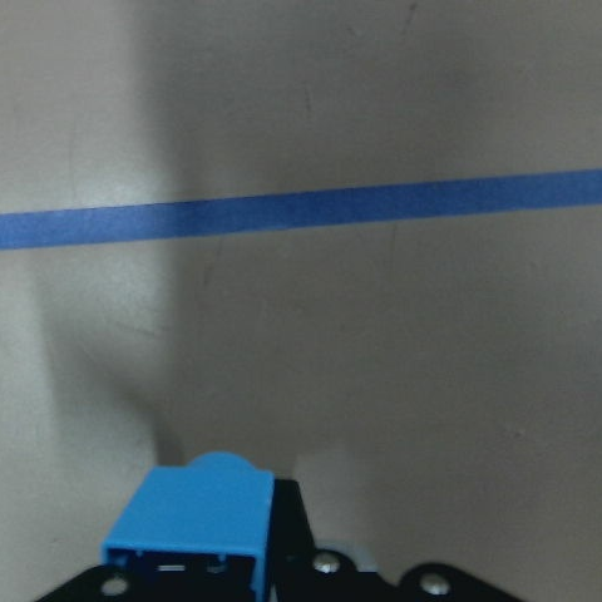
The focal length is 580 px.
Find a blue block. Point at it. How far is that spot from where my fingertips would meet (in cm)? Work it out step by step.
Where the fingertips would meet: pixel (262, 512), depth ≈ 16.0 cm
Blue block: pixel (207, 507), depth ≈ 13.2 cm
Forward = object depth - fingertip depth = 13.2 - 16.0 = -2.8 cm
Right of the fingertips ≈ -1.5 cm
Down from the fingertips ≈ -1.1 cm
Straight-line distance = sqrt(forward^2 + right^2 + down^2) = sqrt((-2.8)^2 + (-1.5)^2 + (-1.1)^2) = 3.4 cm
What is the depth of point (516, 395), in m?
0.177
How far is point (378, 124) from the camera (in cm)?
16.1
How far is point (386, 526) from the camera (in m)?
0.183
